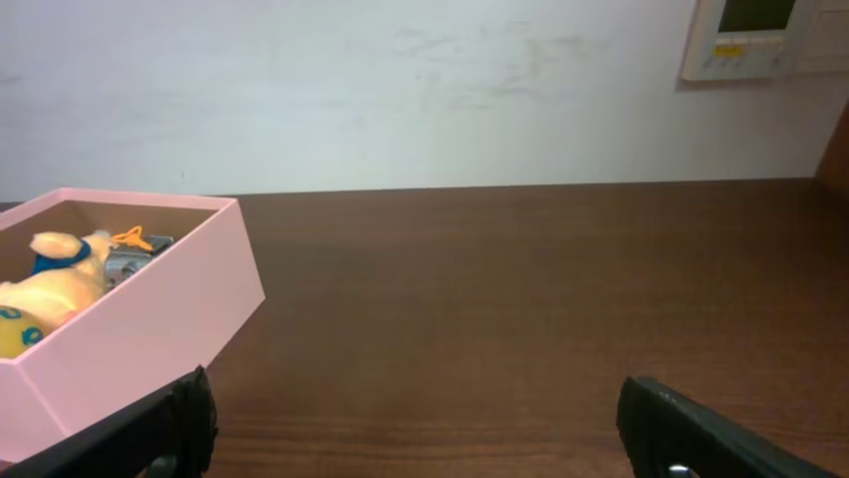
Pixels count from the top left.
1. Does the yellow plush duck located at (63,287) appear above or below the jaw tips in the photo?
above
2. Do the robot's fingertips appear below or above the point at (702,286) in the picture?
below
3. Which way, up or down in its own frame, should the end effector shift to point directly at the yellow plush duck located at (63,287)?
down
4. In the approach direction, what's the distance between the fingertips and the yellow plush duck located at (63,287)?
21.1 cm
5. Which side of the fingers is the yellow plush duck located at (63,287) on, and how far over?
27.9 cm to the left
